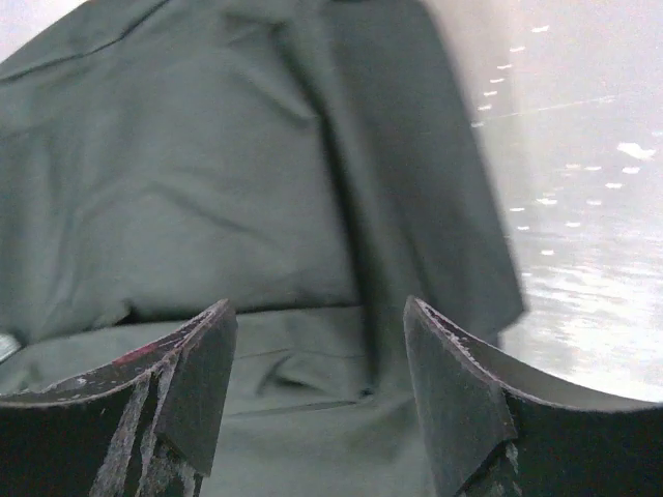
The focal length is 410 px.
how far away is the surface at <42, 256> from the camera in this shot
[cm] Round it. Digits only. 25
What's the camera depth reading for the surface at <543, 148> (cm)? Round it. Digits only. 24
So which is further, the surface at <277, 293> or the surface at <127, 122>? surface at <127, 122>
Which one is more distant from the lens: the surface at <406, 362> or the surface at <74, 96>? surface at <74, 96>
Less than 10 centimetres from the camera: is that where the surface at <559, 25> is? No
